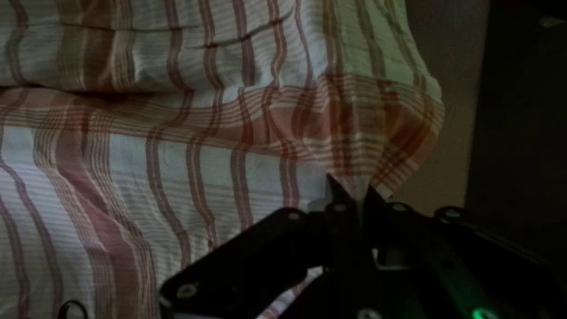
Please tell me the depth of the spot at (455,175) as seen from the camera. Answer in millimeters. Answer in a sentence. Measured from the camera, the spot at (455,175) is 1011 mm away.
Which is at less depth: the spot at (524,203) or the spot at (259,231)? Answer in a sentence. Between the spot at (524,203) and the spot at (259,231), the lens is nearest to the spot at (259,231).
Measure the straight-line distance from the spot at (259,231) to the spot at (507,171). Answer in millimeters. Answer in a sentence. The spot at (259,231) and the spot at (507,171) sit about 1132 mm from each other.
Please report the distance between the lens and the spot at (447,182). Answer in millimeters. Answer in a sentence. The depth of the spot at (447,182) is 1012 mm.
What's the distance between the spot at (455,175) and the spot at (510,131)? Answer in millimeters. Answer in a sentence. distance from the spot at (455,175) to the spot at (510,131) is roughly 207 mm
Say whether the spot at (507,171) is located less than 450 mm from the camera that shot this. no
